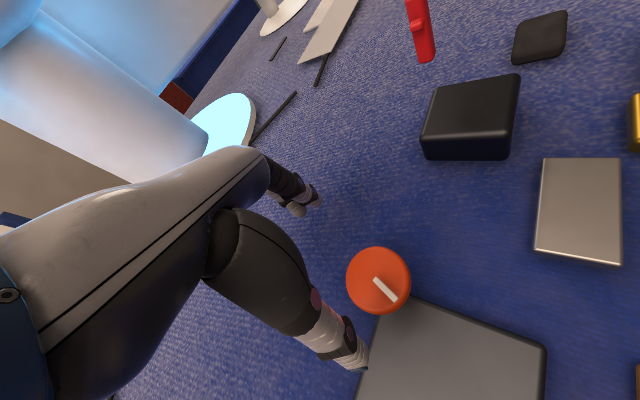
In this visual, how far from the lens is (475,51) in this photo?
35.6 cm

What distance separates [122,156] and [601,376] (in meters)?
0.833

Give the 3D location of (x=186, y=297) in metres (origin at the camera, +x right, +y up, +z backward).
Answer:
(-0.049, -0.036, -0.083)

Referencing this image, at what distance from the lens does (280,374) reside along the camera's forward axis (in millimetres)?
277

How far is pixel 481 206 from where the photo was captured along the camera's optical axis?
248 mm

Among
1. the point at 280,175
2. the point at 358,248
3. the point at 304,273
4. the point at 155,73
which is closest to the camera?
the point at 304,273

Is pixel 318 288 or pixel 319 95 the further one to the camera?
pixel 319 95

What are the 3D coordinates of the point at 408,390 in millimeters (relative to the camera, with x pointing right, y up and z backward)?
(77, -167, -198)

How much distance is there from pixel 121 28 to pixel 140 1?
10.4 centimetres

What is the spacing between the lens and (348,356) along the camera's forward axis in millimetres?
158

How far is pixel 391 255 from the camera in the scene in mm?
228

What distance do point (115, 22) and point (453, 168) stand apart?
916 millimetres

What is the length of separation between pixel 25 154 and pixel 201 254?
3613 millimetres

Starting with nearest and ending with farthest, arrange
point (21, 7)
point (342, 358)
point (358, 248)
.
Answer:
point (342, 358), point (358, 248), point (21, 7)

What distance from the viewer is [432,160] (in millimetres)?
299

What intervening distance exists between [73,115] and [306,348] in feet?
2.172

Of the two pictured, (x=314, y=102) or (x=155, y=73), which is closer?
(x=314, y=102)

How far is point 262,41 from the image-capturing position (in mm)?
1072

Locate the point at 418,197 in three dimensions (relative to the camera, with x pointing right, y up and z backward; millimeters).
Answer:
(126, 3, -291)

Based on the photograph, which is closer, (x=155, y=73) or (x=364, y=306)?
(x=364, y=306)

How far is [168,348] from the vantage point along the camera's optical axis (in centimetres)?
40.6

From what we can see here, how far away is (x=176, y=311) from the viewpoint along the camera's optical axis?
0.261 feet

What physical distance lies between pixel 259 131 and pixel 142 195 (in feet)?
1.847
